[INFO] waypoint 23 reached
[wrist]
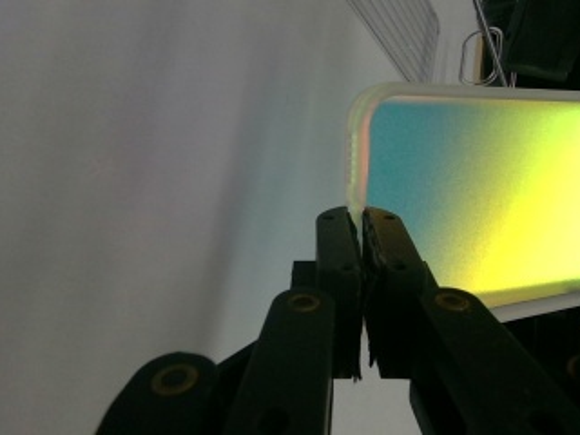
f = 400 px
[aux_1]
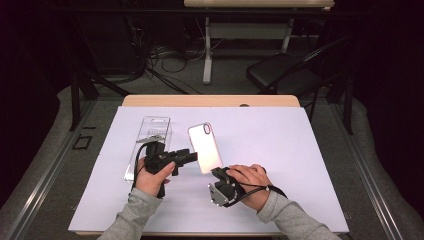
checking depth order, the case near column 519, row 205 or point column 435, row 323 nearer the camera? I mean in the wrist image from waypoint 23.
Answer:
point column 435, row 323
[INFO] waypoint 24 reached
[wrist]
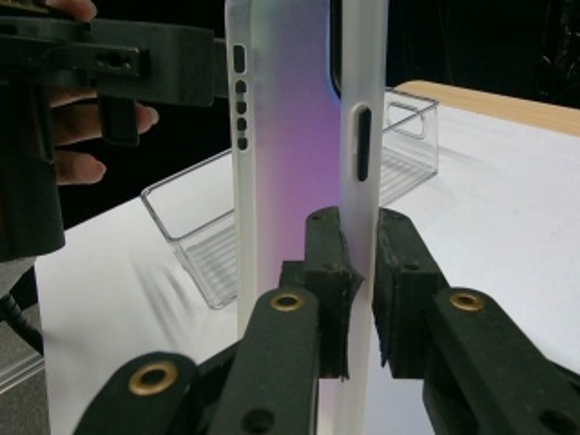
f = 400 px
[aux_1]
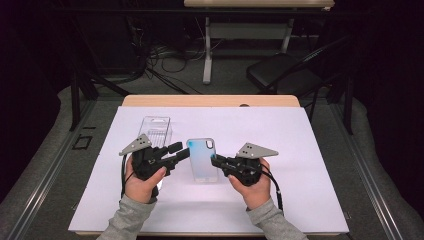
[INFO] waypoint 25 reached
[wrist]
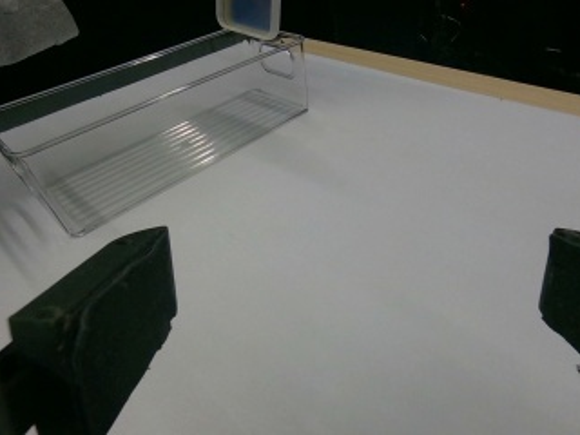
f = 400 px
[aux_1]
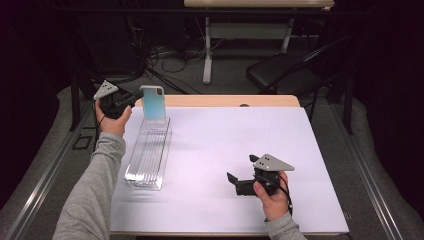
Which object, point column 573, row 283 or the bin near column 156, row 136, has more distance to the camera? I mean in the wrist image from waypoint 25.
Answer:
the bin near column 156, row 136
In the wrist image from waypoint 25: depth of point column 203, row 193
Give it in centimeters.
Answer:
~32.4 cm
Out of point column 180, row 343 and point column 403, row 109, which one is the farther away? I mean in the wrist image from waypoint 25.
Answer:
point column 403, row 109
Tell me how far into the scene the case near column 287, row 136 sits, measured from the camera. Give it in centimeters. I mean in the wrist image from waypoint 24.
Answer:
~13.6 cm
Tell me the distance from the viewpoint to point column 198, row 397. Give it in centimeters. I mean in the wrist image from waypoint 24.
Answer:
~6.0 cm
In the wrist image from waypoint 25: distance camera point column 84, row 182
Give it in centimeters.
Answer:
~35.6 cm
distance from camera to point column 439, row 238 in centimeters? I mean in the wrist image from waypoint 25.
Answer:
~25.1 cm
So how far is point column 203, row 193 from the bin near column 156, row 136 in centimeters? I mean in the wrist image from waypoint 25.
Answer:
~11.9 cm
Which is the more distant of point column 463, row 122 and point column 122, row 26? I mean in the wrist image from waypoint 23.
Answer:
point column 122, row 26
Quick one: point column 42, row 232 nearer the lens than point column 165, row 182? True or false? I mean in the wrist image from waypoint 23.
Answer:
true
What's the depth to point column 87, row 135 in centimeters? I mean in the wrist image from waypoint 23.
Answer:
~13.4 cm
